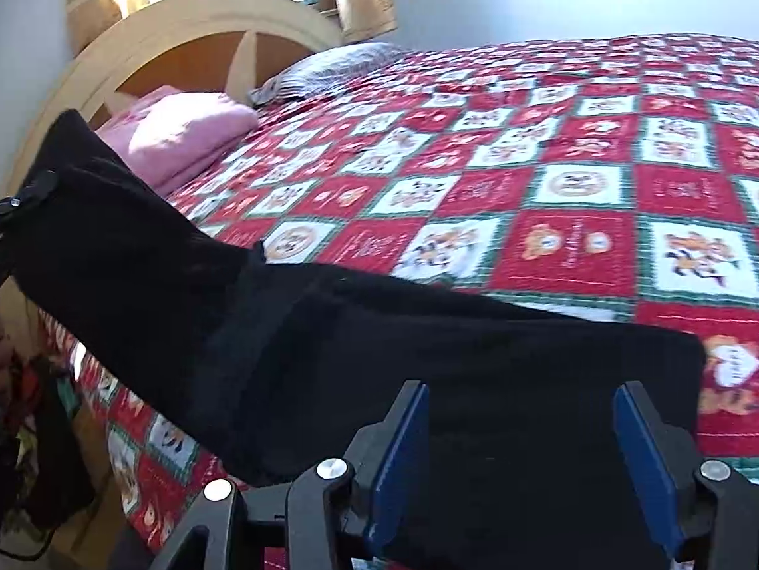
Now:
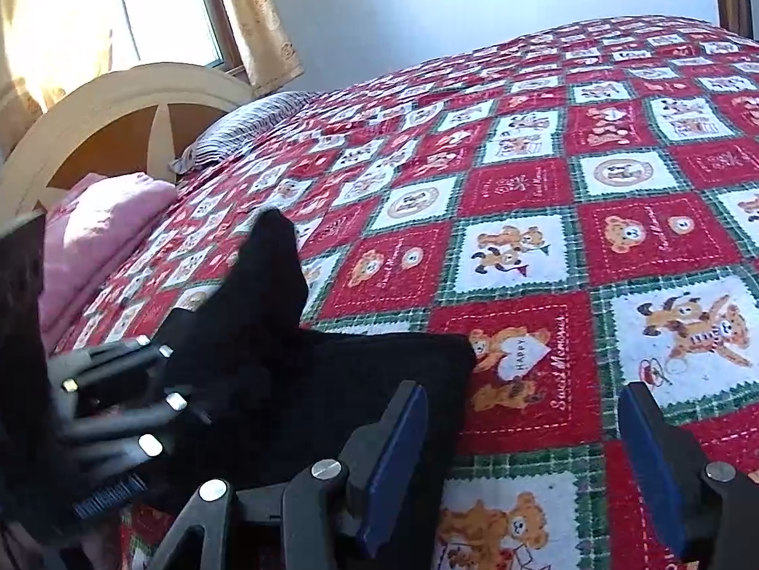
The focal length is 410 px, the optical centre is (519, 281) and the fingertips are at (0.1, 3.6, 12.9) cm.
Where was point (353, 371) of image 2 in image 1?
[614, 359]
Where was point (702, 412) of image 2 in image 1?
out of view
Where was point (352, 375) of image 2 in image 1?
[613, 363]
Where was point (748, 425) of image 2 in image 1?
out of view
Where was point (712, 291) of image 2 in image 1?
out of view
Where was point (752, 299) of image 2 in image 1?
out of view
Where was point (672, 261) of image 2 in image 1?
out of view
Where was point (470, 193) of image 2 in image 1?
[642, 188]
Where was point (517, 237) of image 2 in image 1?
[705, 245]
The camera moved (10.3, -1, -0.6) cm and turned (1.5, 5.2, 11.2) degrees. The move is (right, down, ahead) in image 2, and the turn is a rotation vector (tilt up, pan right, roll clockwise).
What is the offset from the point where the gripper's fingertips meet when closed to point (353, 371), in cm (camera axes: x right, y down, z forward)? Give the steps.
Same point in image 1: (614, 359)
Lens distortion: small
With the camera's turn undone = (614, 359) rotated by (-1.5, -5.2, -11.2) degrees = (590, 352)
Disparity in x = 590 - 353 = 237 px
Pixels from centre = 590 - 519 = 71 px
Depth = (focal length × move right - pixels from centre × move ahead) / disparity = (410 × 10.3 - 71 × (-0.6)) / 237 = (4223 - (-42.6)) / 237 = 4265.6 / 237 = 18.0 cm
Right of the camera ≈ -7.9 cm
Down from the camera ≈ 4.3 cm
Offset = (right, down, depth) - fingertips = (-7.9, 4.3, 18.0) - (0.1, 3.6, 12.9) = (-8.0, 0.7, 5.1) cm
Between the fingers? no
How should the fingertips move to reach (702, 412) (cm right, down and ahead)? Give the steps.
Same point in image 1: out of view, so can't triangulate
Depth by eye ≈ 15.0 cm
Right of the camera ≈ 7.5 cm
Down from the camera ≈ 5.4 cm
Offset = (right, down, depth) - fingertips = (7.5, 5.4, 15.0) - (0.1, 3.6, 12.9) = (7.4, 1.8, 2.1) cm
Between the fingers? no
